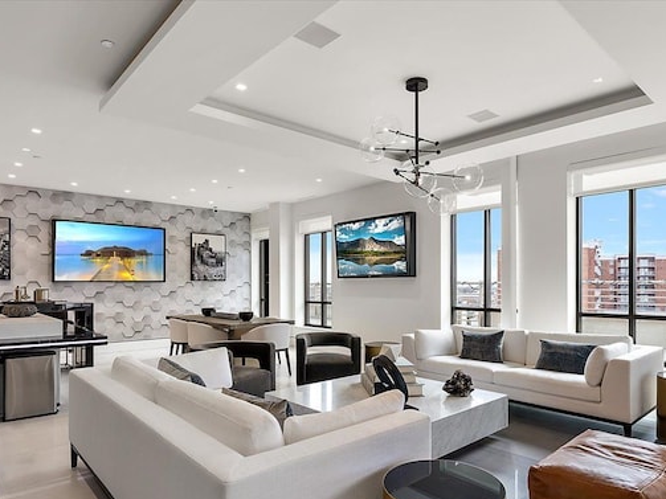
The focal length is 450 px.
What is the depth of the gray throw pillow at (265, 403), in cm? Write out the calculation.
Edge pixels: (222, 389), (283, 425)
Physical span ~ 33.9 cm
Span in pixels = sqrt((283 - 222)**2 + (425 - 389)**2) = 71 px
Depth = focal length * physical span / span in pixels = 450 * 33.9 / 71 = 214.9 cm
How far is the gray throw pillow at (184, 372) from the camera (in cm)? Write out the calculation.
Edge pixels: (158, 360), (205, 386)
Physical span ~ 35.2 cm
Span in pixels = sqrt((205 - 158)**2 + (386 - 360)**2) = 54 px
Depth = focal length * physical span / span in pixels = 450 * 35.2 / 54 = 293.3 cm
